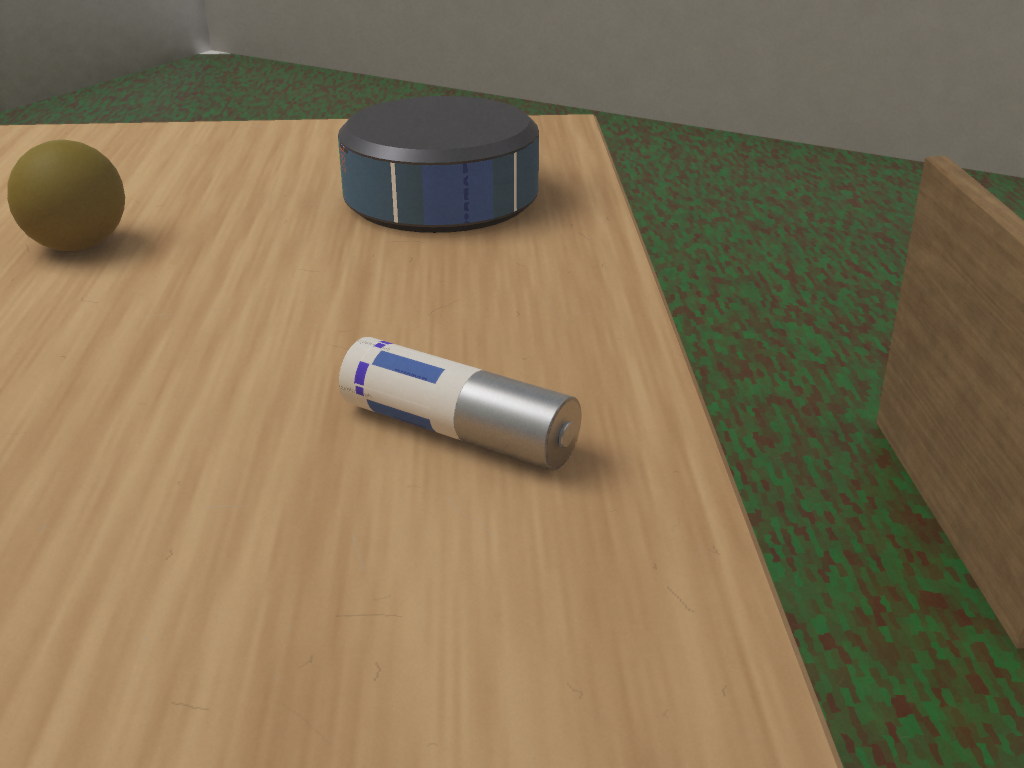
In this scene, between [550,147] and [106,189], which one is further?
[550,147]

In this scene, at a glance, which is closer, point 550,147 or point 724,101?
point 550,147

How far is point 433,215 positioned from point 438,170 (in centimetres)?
1.9

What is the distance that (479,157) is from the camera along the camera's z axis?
17.47 inches

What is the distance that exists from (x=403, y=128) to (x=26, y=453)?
0.706 feet

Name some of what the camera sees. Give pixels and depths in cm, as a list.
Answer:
- ball (66, 195): 41.8 cm

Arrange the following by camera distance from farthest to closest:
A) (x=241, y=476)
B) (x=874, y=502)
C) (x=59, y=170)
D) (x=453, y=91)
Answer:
(x=453, y=91), (x=874, y=502), (x=59, y=170), (x=241, y=476)

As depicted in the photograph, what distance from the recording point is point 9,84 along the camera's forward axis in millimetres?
3921

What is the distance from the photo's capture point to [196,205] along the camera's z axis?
19.20 inches

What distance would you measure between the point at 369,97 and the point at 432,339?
385.1cm

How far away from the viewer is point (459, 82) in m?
4.135

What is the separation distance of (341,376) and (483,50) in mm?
3884

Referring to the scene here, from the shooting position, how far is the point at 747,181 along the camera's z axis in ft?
10.713

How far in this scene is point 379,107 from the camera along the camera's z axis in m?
0.493

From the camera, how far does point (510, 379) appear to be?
312 millimetres

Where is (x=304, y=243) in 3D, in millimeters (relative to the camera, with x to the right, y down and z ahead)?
(-83, -56, 450)

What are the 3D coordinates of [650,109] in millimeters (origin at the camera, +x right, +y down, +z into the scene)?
(468, -928, 3791)

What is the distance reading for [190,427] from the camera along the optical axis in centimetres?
33.0
